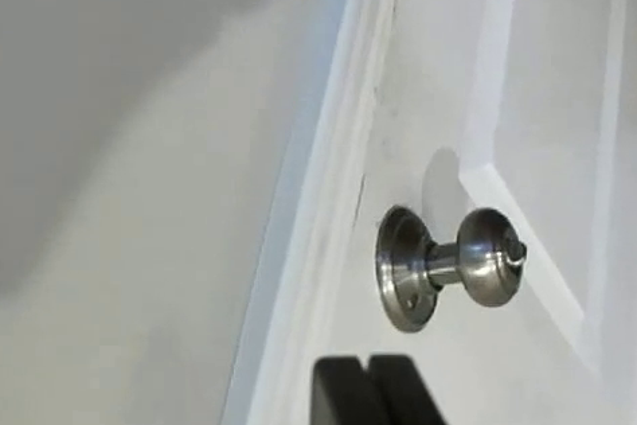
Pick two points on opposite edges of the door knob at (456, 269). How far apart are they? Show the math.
Actual size ≈ 7.8 cm
Endpoints: (375, 269), (523, 269)
Size in the image = 523 − 375 = 148 px
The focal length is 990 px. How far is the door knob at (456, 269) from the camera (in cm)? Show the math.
Distance from the camera = focal length × actual size / size in the image = 990 × 7.8 / 148 = 52.2 cm
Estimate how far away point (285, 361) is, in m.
0.406
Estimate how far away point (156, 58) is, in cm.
38.0
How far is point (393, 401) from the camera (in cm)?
14.9
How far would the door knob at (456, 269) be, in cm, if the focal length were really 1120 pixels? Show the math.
Distance from the camera = focal length × actual size / size in the image = 1120 × 7.8 / 148 = 59.0 cm
